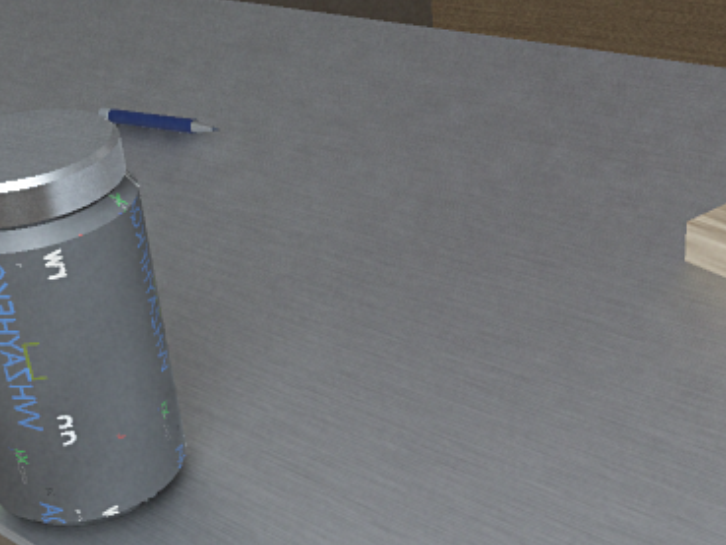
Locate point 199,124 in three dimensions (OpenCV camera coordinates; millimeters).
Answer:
(-93, -84, 739)

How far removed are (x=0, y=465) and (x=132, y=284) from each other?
0.077 meters

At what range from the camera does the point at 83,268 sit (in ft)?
1.260

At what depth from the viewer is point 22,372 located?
0.393 meters

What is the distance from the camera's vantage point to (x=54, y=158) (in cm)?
38.2

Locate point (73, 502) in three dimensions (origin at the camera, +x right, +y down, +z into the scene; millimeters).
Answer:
(-94, 75, 416)

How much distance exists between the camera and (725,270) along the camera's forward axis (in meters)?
0.541

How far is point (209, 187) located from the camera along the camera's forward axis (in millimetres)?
674

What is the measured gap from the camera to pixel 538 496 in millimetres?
423

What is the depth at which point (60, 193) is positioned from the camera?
375 mm

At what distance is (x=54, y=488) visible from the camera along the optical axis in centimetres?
41.3

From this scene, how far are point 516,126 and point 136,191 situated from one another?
1.124 feet
